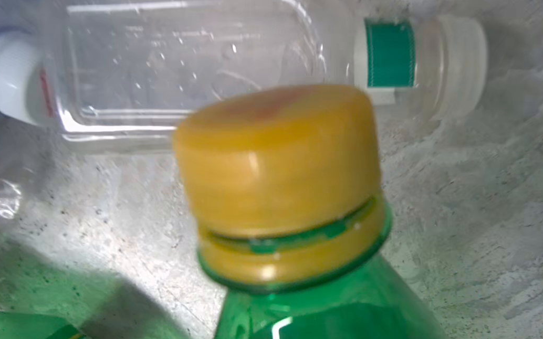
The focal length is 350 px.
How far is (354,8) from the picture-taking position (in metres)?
0.18

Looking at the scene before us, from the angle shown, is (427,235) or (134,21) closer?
(134,21)

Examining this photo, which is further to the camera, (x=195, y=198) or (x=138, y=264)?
(x=138, y=264)

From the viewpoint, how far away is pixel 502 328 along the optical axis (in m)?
0.18

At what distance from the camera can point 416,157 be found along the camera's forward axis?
0.18 m

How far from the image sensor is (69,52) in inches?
5.45

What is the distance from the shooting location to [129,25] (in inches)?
5.33

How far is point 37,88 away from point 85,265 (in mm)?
88

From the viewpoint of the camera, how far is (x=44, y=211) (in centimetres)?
20.4

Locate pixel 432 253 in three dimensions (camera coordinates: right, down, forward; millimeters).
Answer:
(89, 44, 182)

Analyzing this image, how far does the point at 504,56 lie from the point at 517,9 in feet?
0.08

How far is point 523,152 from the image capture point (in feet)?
0.57

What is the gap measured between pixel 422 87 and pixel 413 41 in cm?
1.7

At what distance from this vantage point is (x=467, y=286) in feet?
0.59

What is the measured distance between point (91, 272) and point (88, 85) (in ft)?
0.35

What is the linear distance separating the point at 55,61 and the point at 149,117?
3.4 cm

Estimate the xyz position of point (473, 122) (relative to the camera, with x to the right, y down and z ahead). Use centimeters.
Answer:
(10.9, -2.4, 17.5)

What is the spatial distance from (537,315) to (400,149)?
12.2cm

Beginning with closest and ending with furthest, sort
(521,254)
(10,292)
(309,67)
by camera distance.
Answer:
(309,67)
(521,254)
(10,292)

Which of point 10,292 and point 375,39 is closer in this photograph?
point 375,39

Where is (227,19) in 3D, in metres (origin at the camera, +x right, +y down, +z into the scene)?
(-0.014, -0.049, 0.132)

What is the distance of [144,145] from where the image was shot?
0.14m

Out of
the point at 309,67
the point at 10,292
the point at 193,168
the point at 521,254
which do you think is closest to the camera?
the point at 193,168
